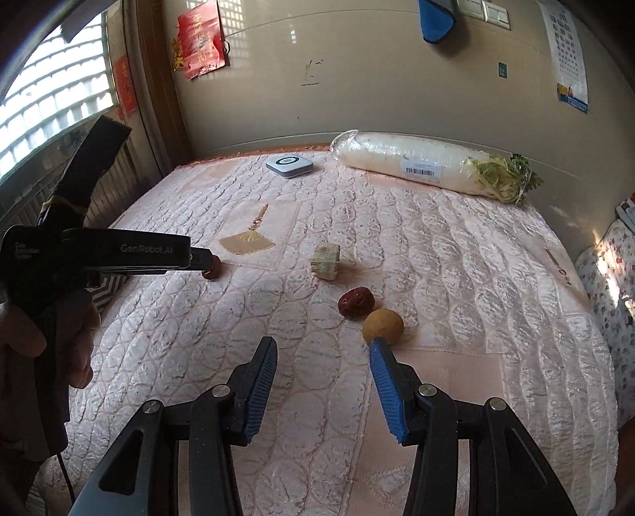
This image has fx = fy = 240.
Pixel x=285, y=166 has a depth from the camera of 38.2 centimetres.
The depth of pixel x=270, y=478 is 10.8 centimetres.
From the lens, pixel x=251, y=180 is about 39.8 centimetres away.
In camera coordinates, pixel x=109, y=253 has a depth of 8.8 centimetres.
Of pixel x=306, y=319 and pixel x=345, y=227, the camera is closer to pixel x=306, y=319.
